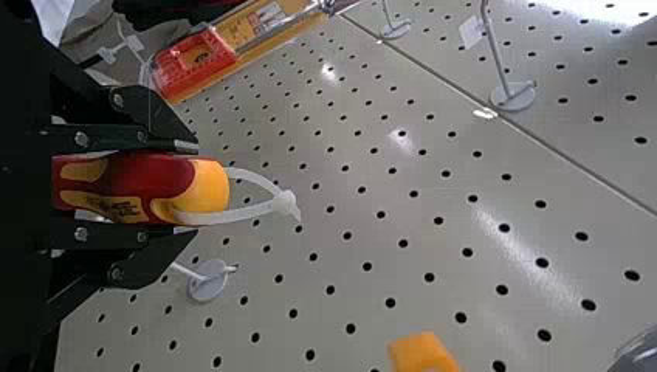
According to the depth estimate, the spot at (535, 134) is 10 inches from the camera.
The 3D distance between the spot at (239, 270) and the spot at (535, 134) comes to 10 inches.
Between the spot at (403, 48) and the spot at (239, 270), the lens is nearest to the spot at (239, 270).
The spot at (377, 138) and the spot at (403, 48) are 5 inches apart.
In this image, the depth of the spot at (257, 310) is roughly 9 inches.
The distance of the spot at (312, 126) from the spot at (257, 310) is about 7 inches.
